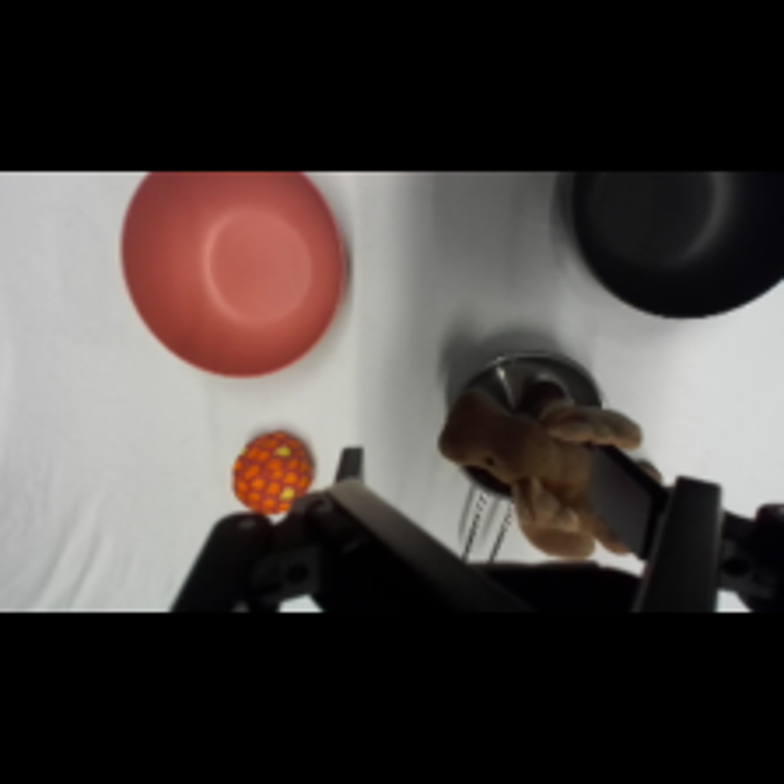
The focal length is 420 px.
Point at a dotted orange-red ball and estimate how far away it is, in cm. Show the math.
Pixel: (274, 474)
Edges: (243, 502), (302, 442)
Span in pixels = √((302 - 243)² + (502 - 442)²) = 84 px
Physical span ≈ 7.4 cm
Depth = focal length × physical span / span in pixels = 420 × 7.4 / 84 = 37.0 cm
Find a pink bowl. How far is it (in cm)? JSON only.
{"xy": [232, 267], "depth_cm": 37.9}
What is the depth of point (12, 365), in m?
0.415
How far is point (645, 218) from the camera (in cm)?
35.2
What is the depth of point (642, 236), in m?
0.355
